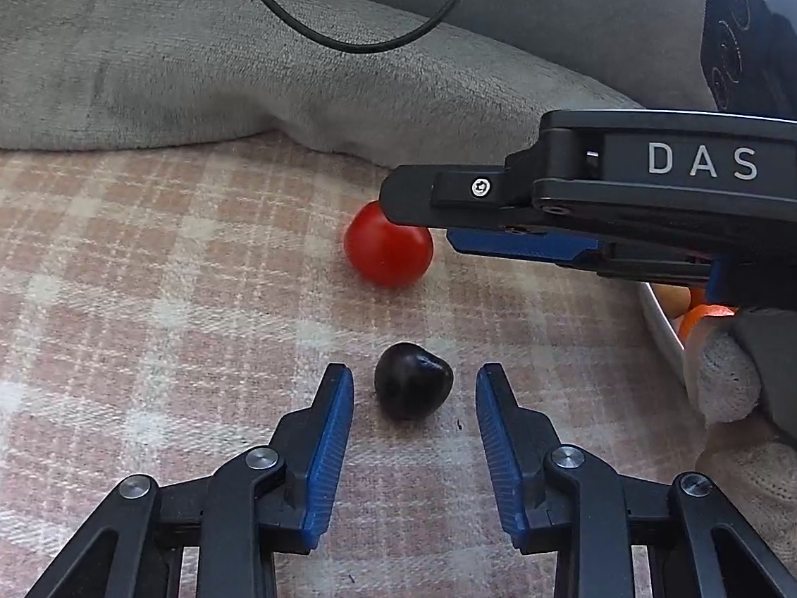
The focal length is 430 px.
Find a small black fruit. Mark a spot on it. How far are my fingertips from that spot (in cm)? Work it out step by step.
Where the fingertips would meet: at (414, 377), depth ≈ 13.1 cm
Small black fruit: at (414, 382), depth ≈ 12.6 cm
Forward = object depth - fingertip depth = 12.6 - 13.1 = -0.5 cm
Right of the fingertips ≈ 0.0 cm
Down from the fingertips ≈ 0.1 cm
Straight-line distance = √(forward² + right² + down²) = √((-0.5)² + 0.0² + 0.1²) = 0.5 cm
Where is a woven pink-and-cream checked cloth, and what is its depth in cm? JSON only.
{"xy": [69, 325], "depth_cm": 10.3}
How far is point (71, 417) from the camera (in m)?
0.09
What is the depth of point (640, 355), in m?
0.20
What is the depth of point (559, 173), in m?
0.07
